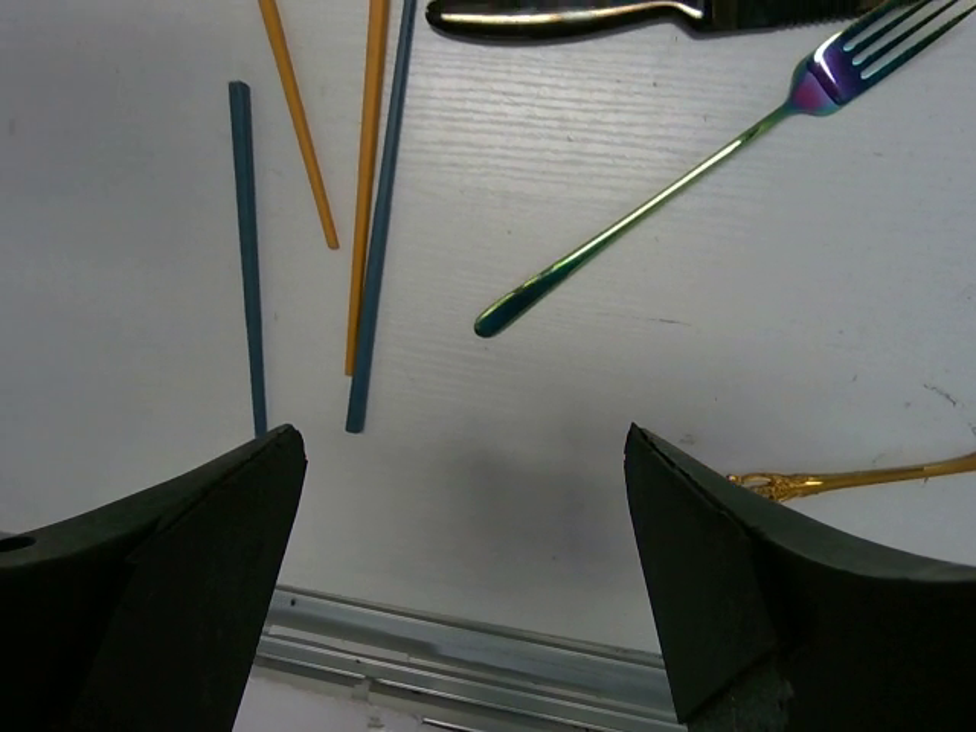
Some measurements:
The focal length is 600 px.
Q1. Sideways adjustment for the iridescent fork at x=886, y=38 (inches)? Leave out the unit. Count right as positive.
A1. +6.0

Q2. How far ahead, along the approach direction, is the iridescent fork at x=886, y=38 from the gripper fingers (inches)? Leave out the unit.
A2. 6.0

